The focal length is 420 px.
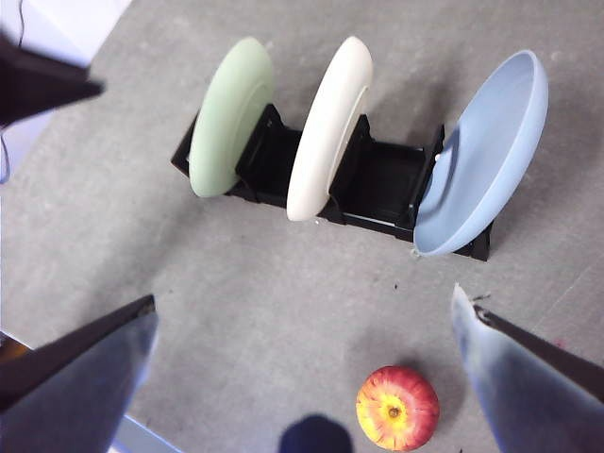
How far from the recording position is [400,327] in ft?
1.465

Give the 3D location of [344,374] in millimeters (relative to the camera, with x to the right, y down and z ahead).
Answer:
(37, 157, 447)

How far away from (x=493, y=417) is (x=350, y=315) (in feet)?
1.191

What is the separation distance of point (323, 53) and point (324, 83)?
0.319 m

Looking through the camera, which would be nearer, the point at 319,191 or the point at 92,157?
the point at 319,191

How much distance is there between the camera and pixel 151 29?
0.844 meters

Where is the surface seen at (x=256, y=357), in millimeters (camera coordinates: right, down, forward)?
(-61, 151, 488)

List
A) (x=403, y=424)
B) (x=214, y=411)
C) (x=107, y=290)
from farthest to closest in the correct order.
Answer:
(x=107, y=290) > (x=214, y=411) > (x=403, y=424)

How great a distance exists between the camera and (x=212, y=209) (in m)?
0.602

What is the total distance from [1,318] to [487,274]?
70.2cm

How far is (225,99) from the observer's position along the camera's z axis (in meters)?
0.440

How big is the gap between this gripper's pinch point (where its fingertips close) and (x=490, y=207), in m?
0.227

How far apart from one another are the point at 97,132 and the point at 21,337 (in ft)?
1.188

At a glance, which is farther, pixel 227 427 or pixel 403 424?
pixel 227 427

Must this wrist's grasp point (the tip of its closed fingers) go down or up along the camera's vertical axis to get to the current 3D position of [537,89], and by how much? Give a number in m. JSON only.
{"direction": "up", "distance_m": 0.124}

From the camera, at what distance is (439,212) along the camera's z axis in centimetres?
43.0

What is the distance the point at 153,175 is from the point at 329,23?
367 millimetres

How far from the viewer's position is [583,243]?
1.367 ft

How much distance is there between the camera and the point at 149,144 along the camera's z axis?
704mm

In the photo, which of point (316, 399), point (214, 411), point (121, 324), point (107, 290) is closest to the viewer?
point (121, 324)

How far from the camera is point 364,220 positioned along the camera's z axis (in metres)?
0.490

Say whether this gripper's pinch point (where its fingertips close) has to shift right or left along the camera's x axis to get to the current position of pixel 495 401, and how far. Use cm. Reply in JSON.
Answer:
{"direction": "right", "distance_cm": 4.8}

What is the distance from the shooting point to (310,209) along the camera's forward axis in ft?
1.462

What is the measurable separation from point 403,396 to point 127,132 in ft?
2.046

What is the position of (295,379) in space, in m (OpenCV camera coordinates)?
(-0.015, 0.168, 0.462)

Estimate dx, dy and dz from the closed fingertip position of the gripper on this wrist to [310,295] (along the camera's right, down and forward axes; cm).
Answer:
(0.1, 5.7, 36.2)

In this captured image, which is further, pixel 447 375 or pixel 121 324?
pixel 447 375
